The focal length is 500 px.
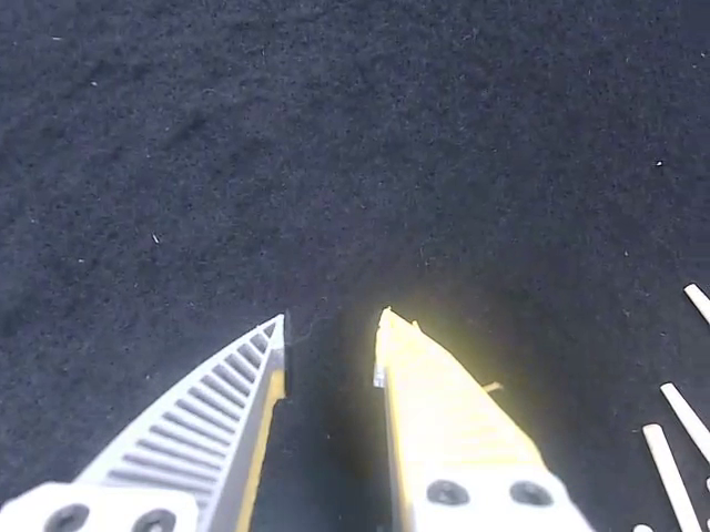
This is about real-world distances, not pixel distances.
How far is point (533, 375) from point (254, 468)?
10.6cm

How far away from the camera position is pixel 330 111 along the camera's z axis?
172 mm

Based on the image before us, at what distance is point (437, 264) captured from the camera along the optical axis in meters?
0.17

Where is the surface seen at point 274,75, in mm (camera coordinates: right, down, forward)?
(-23, -62, 171)

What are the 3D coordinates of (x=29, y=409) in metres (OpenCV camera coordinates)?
(-0.088, 0.042, 0.142)

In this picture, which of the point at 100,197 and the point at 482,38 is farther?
the point at 482,38

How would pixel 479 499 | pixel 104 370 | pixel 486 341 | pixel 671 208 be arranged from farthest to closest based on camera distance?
pixel 671 208
pixel 486 341
pixel 104 370
pixel 479 499

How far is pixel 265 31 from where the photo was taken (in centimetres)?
17.3

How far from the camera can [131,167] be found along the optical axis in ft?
0.52

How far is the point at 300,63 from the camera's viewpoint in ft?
0.57

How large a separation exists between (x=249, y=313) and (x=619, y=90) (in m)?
0.16

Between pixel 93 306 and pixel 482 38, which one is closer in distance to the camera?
pixel 93 306

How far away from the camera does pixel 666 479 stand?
17.0 cm

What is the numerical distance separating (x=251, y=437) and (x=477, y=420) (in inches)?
1.70

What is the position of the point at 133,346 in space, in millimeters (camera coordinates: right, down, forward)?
(-62, 26, 149)

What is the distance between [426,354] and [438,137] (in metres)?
0.09

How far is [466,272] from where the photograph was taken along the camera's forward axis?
0.17m

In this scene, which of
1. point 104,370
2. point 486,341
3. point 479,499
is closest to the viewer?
point 479,499

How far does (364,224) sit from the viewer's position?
16.7 centimetres

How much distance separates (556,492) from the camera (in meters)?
0.07

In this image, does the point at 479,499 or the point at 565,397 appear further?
the point at 565,397

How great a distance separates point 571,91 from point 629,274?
7.1 cm

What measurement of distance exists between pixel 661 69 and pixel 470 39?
7.9 cm
